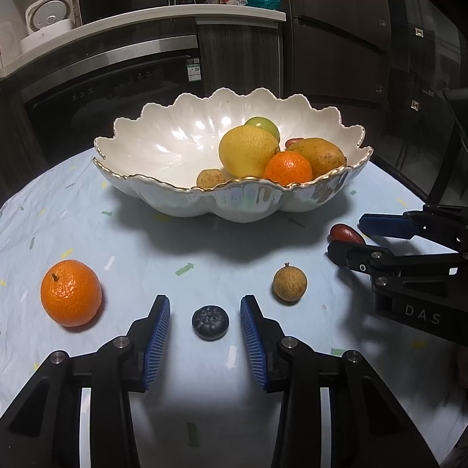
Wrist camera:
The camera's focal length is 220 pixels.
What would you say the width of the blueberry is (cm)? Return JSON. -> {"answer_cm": 2.2}
